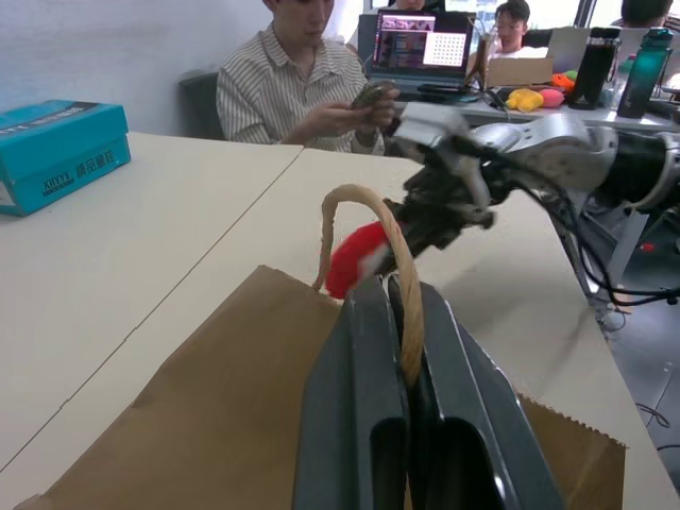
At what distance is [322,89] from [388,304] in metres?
0.994

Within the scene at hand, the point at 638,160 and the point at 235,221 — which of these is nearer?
the point at 638,160

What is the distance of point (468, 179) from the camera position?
0.322 metres

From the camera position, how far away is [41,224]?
0.528 metres

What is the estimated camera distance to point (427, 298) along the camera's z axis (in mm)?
79

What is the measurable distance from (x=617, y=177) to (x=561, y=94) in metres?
0.891

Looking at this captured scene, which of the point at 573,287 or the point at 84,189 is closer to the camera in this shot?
the point at 573,287

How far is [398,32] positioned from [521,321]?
3.485 feet

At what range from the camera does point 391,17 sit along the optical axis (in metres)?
1.185

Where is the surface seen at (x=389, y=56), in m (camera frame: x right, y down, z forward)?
(0.145, -0.586, 1.230)

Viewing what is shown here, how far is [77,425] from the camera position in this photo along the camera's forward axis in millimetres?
293

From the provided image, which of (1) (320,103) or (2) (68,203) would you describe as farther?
(1) (320,103)

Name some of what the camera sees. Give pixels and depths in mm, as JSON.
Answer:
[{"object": "seated person", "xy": [309, 85], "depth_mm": 970}]

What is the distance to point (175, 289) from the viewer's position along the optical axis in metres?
0.429

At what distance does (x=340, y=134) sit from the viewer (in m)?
0.941

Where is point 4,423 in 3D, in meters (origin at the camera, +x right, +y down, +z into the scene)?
(-0.236, 0.119, 0.291)

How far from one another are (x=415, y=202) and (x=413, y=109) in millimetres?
70

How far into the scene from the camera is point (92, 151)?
2.144 ft
